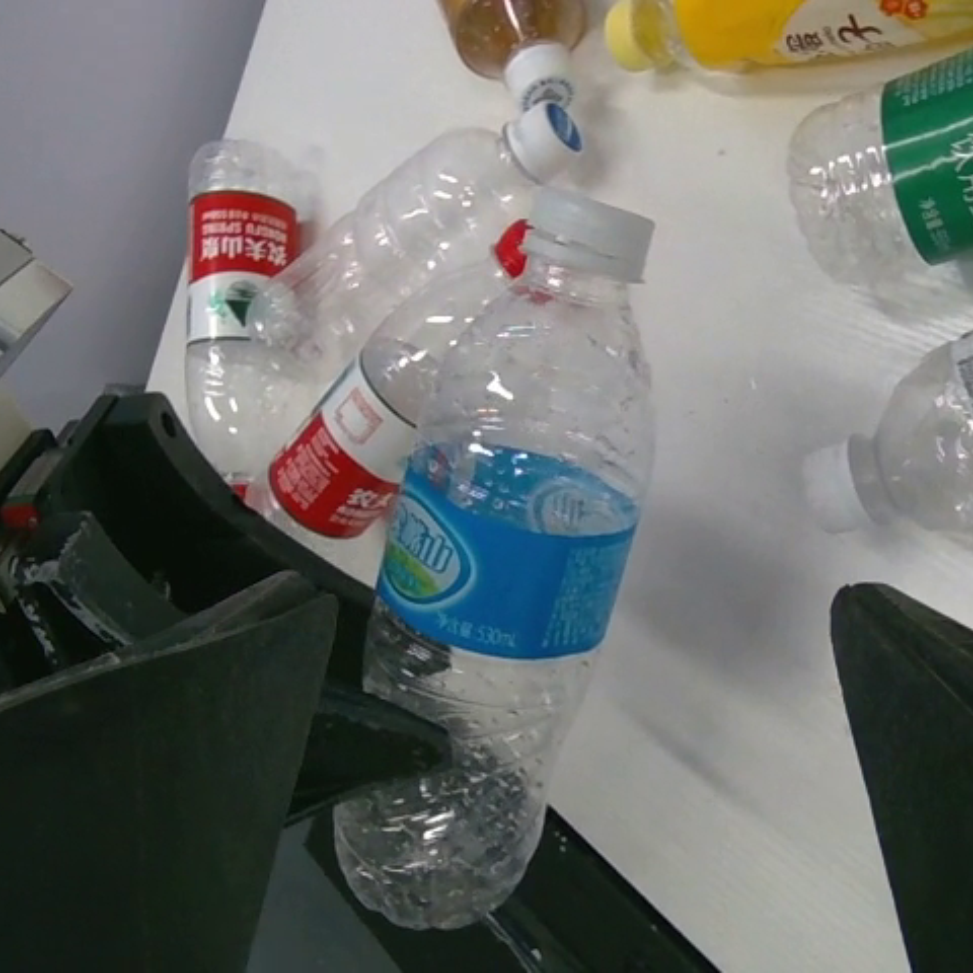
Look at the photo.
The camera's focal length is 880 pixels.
Q: Would a gripper starting at the left edge of the image have less or more risk of hitting the yellow bottle at (x=781, y=41) than one at the right edge?
A: Less
Q: Suppose the yellow bottle at (x=781, y=41) were carried across to the other side of the gripper. Would the gripper then be to the left of it, as the camera sees it?
A: No
